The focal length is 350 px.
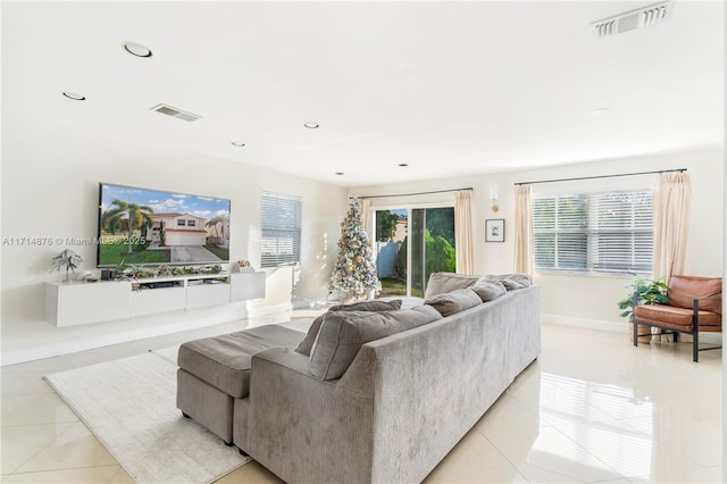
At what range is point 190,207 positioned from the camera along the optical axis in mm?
4715

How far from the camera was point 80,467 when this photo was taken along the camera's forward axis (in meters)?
1.90

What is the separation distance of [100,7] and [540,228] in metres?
5.82

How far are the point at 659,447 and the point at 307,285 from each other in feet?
17.9

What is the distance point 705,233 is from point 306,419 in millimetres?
5610

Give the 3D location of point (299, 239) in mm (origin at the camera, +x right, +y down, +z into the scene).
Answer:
(-1212, -54, 6594)

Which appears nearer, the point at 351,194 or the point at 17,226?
the point at 17,226

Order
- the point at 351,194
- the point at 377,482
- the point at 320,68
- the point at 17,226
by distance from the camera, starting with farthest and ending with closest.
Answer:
the point at 351,194
the point at 17,226
the point at 320,68
the point at 377,482

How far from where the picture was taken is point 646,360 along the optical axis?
3.78 meters

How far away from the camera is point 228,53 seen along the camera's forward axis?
2332 millimetres

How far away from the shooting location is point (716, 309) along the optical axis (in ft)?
13.1

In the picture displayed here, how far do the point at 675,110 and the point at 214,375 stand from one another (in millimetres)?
4359

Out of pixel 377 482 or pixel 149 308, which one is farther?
pixel 149 308

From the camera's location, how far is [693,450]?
2.14 metres

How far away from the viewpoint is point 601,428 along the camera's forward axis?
2393 mm

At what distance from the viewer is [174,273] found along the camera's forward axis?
4.46m

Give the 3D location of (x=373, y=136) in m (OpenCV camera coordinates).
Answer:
(0.11, -1.22, 4.04)

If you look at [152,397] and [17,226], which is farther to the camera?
[17,226]

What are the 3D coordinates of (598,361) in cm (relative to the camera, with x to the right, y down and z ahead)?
(251, 128, 373)

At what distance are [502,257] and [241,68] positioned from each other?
4917mm

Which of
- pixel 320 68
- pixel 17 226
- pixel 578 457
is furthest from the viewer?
pixel 17 226

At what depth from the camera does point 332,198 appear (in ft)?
24.0

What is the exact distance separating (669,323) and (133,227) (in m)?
6.30
